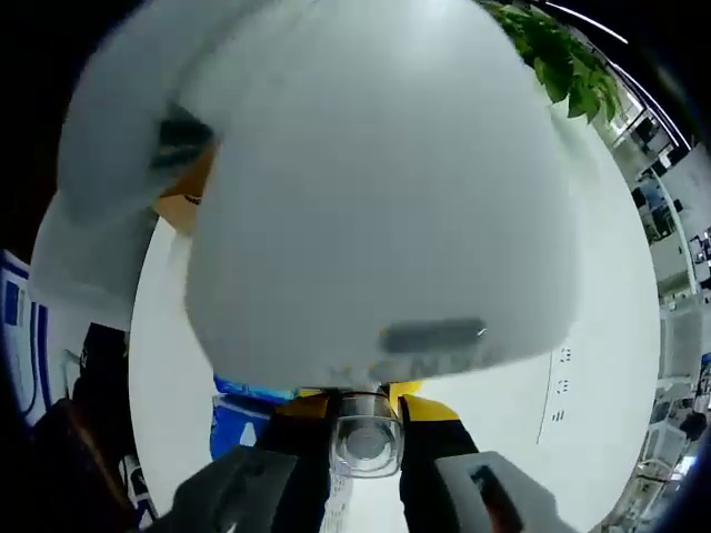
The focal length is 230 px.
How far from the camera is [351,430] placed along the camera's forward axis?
0.082 metres

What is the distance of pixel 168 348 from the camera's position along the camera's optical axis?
20.0 centimetres

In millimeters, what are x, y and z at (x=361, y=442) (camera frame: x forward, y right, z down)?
(79, -2, 62)

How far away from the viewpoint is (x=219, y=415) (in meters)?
0.144

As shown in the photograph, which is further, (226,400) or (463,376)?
(463,376)

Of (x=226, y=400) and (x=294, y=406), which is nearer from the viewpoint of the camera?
(x=294, y=406)

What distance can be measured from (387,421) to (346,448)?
20 millimetres

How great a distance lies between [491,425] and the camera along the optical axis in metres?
0.197

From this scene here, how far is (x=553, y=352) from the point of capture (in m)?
0.218

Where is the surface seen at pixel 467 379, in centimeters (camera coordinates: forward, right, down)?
(21.0, 10.3, 9.4)

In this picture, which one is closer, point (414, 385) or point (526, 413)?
point (414, 385)

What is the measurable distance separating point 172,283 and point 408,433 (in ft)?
0.982

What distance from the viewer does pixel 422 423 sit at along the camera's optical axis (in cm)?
7.6

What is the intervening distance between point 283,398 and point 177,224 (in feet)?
0.756

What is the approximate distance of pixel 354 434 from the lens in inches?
3.17

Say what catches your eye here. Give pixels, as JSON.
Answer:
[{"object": "round white table", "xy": [622, 333]}]

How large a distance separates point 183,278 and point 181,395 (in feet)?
0.464

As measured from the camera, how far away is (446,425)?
73 mm
